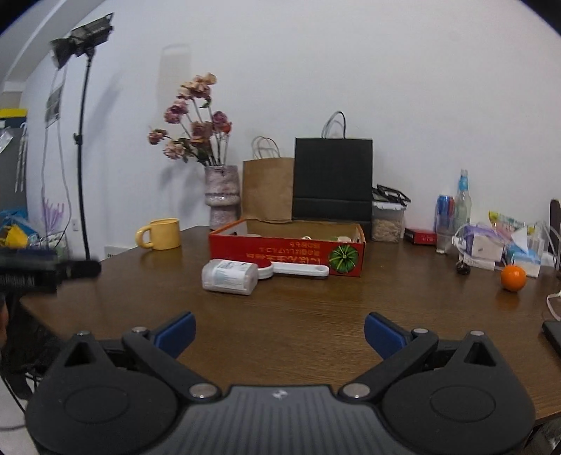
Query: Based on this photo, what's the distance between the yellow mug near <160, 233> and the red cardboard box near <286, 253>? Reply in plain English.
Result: Just about 390 mm.
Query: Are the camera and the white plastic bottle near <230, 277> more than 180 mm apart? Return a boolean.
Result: True
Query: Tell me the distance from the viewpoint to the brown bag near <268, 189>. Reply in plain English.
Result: 895 mm or so.
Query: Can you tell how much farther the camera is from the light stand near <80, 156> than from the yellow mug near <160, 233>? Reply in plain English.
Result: Roughly 120 mm.
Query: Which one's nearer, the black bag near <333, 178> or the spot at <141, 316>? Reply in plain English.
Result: That would be the spot at <141, 316>.
